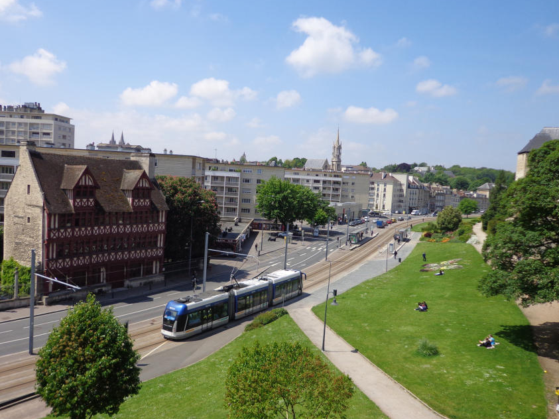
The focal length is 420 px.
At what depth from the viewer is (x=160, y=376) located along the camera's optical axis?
99.2 ft

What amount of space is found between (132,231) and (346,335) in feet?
102

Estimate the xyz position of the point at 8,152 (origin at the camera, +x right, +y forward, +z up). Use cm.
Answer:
(-4924, 7534, 1028)

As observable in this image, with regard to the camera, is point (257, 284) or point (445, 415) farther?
point (257, 284)

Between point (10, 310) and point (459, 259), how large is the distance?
193 ft

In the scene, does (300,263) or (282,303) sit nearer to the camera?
(282,303)

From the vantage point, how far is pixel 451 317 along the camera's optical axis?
127ft

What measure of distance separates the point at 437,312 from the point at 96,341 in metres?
32.6

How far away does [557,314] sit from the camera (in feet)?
124

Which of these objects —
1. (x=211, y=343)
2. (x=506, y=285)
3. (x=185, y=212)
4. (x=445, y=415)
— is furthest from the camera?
(x=185, y=212)

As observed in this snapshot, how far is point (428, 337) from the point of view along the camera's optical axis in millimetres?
34738

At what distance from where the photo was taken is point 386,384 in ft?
90.5

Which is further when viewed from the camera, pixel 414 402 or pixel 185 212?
pixel 185 212

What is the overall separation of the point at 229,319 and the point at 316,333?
944 centimetres

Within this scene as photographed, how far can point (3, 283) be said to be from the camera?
45100 mm

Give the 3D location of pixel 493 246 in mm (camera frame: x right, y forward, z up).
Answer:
(15998, 31466, -2814)

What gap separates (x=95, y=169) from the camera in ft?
174

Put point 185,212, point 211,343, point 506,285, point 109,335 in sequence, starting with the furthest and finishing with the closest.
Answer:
point 185,212
point 211,343
point 506,285
point 109,335

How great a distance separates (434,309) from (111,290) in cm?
3731

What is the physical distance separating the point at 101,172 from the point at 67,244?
35.9 feet

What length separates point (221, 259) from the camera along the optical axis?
7550 centimetres

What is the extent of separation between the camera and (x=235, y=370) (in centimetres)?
1760

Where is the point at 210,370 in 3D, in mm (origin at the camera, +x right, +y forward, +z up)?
(-5052, 30538, -11814)
